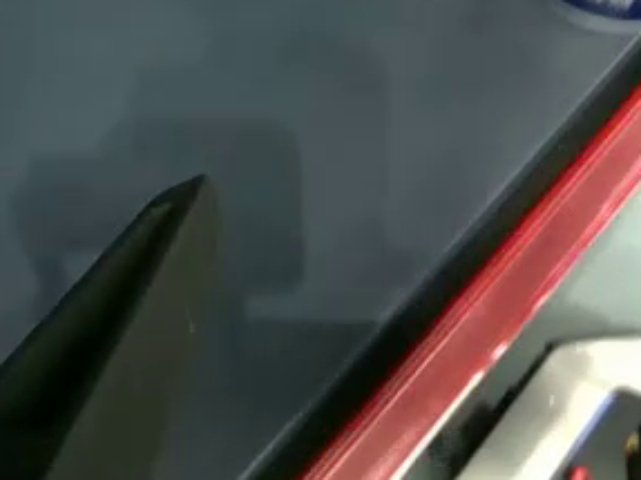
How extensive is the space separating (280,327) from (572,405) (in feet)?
2.585

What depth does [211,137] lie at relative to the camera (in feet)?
0.671

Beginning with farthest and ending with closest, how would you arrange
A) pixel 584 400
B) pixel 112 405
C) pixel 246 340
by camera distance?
pixel 584 400, pixel 246 340, pixel 112 405

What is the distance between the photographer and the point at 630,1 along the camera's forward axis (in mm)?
199

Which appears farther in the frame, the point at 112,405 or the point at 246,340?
the point at 246,340

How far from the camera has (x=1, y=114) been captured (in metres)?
0.207

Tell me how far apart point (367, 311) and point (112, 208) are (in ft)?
0.229

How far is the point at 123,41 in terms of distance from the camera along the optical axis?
0.213 m

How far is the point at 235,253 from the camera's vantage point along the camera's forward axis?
195 millimetres

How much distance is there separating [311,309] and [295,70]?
0.068 m

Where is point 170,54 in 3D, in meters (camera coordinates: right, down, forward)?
(-0.040, -0.051, 0.212)

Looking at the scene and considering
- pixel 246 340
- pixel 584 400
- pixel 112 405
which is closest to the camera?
pixel 112 405

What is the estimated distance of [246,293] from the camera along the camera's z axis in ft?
0.631

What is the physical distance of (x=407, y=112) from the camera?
0.206 m

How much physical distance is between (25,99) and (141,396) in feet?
0.431

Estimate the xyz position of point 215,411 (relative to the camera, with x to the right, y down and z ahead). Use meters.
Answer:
(-0.024, 0.042, 0.184)

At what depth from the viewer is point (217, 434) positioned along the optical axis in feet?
0.598

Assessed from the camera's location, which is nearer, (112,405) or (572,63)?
(112,405)

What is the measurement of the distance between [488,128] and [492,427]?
0.759 meters

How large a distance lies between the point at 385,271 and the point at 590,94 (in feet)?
0.268

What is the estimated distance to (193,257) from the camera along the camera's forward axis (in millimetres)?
123

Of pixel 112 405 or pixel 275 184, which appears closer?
pixel 112 405

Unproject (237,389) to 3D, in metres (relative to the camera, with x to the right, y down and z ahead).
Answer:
(-0.019, 0.037, 0.185)
